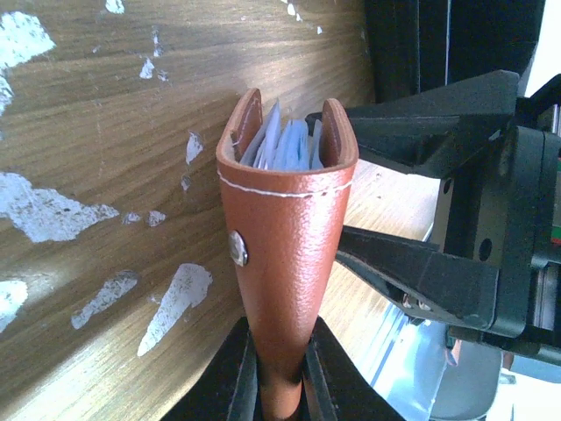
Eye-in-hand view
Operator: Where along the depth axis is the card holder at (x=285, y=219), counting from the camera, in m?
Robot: 0.060
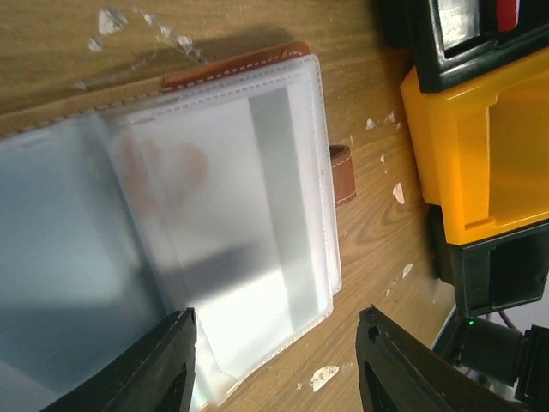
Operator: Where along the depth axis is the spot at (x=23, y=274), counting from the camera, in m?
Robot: 0.065
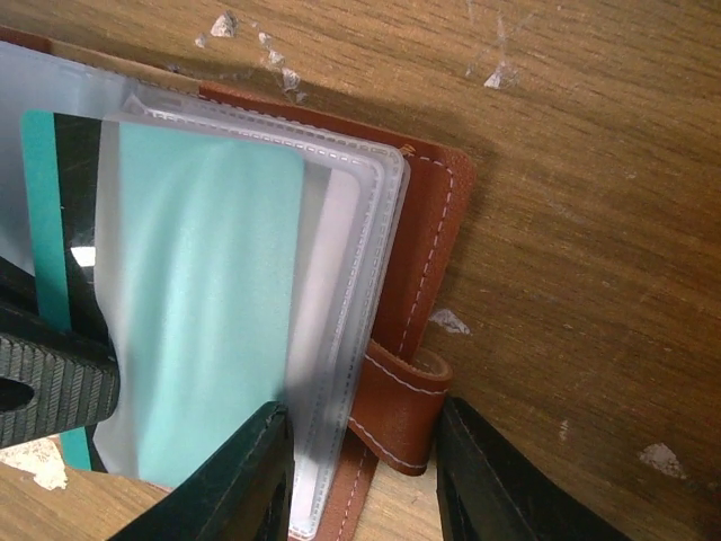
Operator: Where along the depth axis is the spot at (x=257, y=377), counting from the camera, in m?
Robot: 0.091
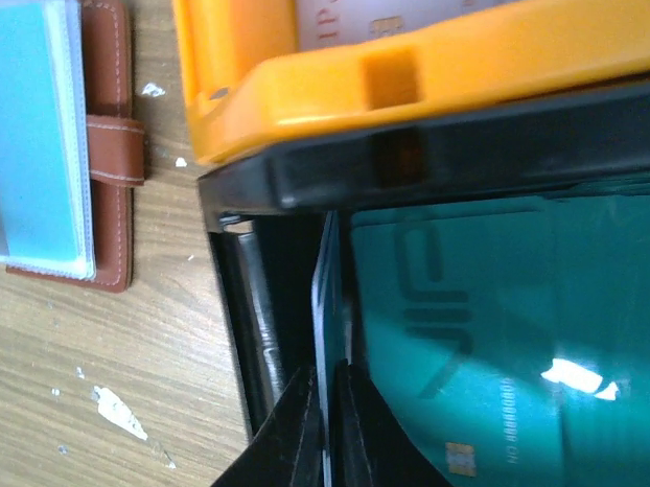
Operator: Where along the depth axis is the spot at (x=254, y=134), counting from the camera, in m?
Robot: 0.061
